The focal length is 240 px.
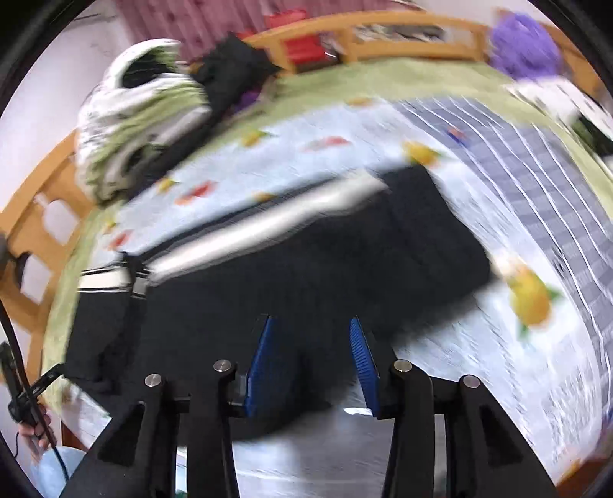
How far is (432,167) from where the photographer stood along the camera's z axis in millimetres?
272

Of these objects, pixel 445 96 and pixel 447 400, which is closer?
pixel 447 400

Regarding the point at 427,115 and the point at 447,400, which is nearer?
the point at 447,400

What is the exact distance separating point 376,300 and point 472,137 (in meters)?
0.324

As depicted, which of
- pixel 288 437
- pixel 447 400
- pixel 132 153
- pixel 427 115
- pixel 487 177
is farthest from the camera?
pixel 132 153

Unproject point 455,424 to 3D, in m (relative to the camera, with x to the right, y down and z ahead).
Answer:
(0.046, 0.053, 0.052)

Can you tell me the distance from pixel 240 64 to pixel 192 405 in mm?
780

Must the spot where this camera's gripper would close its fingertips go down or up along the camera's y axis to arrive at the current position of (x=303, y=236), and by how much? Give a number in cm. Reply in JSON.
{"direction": "up", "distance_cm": 6.2}

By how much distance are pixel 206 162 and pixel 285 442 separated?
21.11 inches

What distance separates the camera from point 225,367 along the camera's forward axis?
75mm

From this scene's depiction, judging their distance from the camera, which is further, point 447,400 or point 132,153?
point 132,153

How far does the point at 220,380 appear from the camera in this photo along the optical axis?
6.8 cm

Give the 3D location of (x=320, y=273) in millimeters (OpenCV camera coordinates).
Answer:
(9, 11, 215)

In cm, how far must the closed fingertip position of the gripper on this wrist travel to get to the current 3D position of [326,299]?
7.1

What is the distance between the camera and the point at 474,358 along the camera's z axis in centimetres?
14.1

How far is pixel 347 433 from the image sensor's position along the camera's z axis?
14.4 cm

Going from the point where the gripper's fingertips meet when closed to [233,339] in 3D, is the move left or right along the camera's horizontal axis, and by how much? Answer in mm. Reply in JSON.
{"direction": "left", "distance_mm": 71}

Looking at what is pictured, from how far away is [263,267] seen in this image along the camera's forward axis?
23.9 centimetres

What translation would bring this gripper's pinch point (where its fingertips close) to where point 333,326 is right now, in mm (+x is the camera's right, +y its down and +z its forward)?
(17, 17, 58)

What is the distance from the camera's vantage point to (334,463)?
4.98 inches

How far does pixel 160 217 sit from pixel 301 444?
451 millimetres

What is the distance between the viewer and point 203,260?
26.7cm

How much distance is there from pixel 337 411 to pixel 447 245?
0.557 ft

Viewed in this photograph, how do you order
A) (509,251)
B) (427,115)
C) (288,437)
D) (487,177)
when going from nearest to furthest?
(288,437) → (509,251) → (487,177) → (427,115)

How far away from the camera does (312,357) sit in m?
0.179

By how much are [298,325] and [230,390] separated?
0.423ft

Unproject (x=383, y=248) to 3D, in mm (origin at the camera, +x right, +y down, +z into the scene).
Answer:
(65, -12, 206)
